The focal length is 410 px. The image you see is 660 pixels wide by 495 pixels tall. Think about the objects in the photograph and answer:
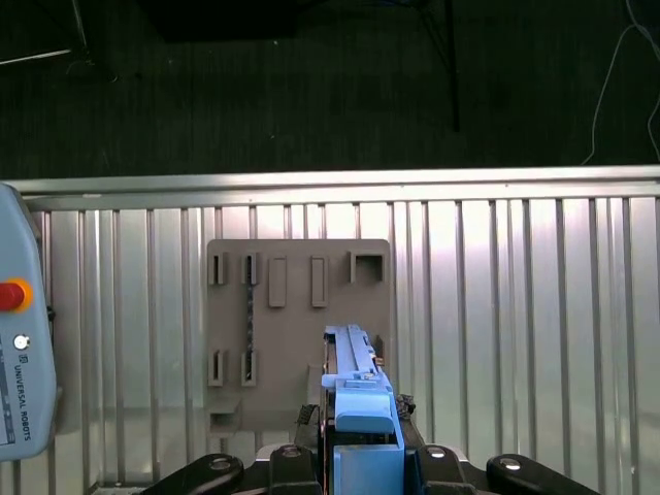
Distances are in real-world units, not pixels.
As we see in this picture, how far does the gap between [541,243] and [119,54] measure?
4.567 feet

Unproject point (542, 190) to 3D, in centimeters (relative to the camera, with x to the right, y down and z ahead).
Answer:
(24.9, -7.3, 47.5)

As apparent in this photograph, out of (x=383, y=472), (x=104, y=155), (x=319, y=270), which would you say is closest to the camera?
(x=383, y=472)

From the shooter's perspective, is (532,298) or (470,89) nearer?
(532,298)

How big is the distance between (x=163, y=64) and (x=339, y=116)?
592 mm

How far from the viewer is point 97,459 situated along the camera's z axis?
1.516 feet

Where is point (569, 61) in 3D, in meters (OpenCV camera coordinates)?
(0.794, -0.633, 1.337)

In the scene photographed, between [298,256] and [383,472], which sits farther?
[298,256]

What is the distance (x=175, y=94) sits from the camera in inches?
51.30

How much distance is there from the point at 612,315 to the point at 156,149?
1280 mm

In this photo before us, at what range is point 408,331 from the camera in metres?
0.470

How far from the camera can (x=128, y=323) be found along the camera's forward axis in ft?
1.527

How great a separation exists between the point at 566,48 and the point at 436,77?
45.2 centimetres

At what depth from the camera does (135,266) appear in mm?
467

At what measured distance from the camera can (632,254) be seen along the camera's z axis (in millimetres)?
474

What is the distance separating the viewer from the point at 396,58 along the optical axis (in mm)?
1314

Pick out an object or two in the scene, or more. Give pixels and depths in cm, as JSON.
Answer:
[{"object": "disk", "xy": [356, 376], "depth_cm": 15.6}]

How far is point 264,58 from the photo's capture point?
4.292ft
